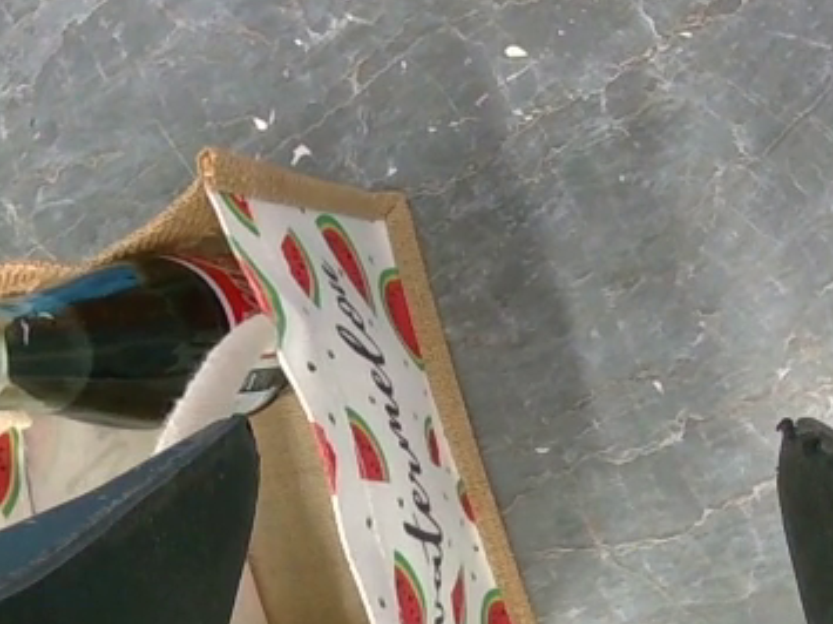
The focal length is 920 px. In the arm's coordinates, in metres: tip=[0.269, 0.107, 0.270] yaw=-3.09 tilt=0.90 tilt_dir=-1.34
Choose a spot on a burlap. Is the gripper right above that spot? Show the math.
Burlap: pixel (315, 608)
Spot straight below the gripper: (650, 378)
Error right in the picture ≈ -0.158 m
Error up in the picture ≈ -0.110 m
Picture right, in the arm's axes = (cos(yaw), sin(yaw)) = (cos(-3.09), sin(-3.09)) = (-0.999, -0.052)
Picture up, in the arm's axes = (-sin(yaw), cos(yaw)) = (0.052, -0.999)
Move = error right · picture right + error up · picture up = -0.158 · (-0.999, -0.052) + (-0.110) · (0.052, -0.999) = (0.152, 0.118) m
Target = tip + move = (0.269, 0.107) + (0.152, 0.118) = (0.421, 0.225) m
Length of the move = √(0.152² + 0.118²) = 0.192 m
Lined up (within 0.02 m)? 0.192 ≥ 0.02, so no
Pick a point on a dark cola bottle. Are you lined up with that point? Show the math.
Dark cola bottle: pixel (106, 346)
Spot straight below the gripper: (650, 378)
Error right in the picture ≈ -0.128 m
Error up in the picture ≈ 0.017 m
Picture right, in the arm's axes = (cos(yaw), sin(yaw)) = (cos(-3.09), sin(-3.09)) = (-0.999, -0.052)
Picture up, in the arm's axes = (-sin(yaw), cos(yaw)) = (0.052, -0.999)
Move = error right · picture right + error up · picture up = -0.128 · (-0.999, -0.052) + 0.017 · (0.052, -0.999) = (0.129, -0.010) m
Target = tip + move = (0.269, 0.107) + (0.129, -0.010) = (0.398, 0.097) m
Length of the move = √(0.129² + (-0.010)²) = 0.129 m
Lined up (within 0.02 m)? 0.129 ≥ 0.02, so no
